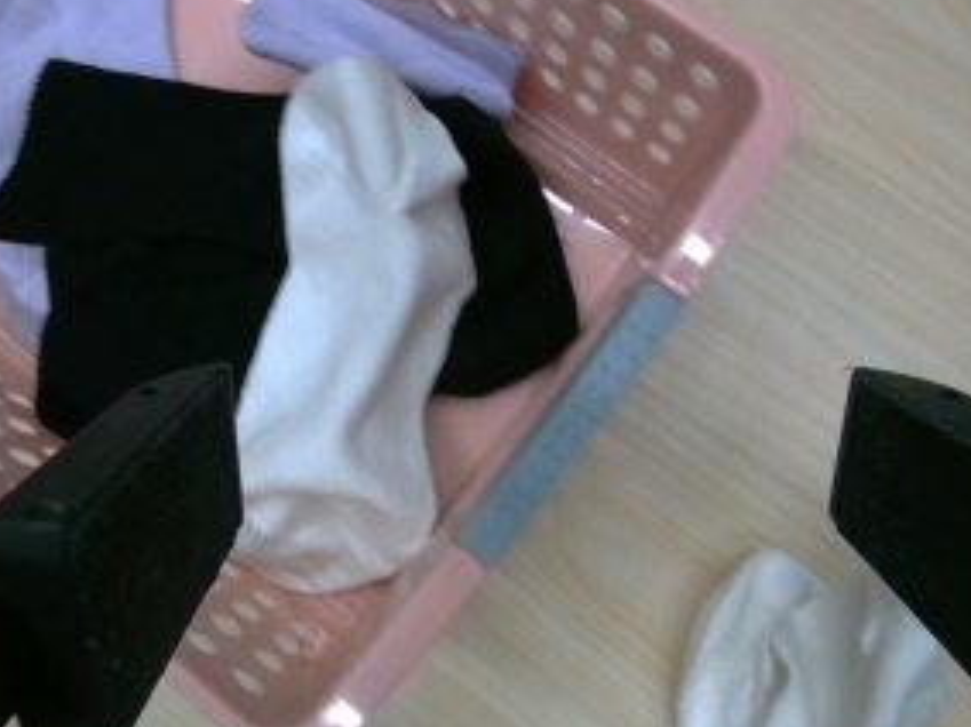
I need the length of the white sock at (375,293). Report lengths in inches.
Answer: 6.5
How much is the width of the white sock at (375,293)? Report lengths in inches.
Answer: 2.2
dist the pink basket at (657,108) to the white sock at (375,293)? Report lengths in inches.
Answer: 4.1
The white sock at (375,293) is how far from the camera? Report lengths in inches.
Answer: 8.8
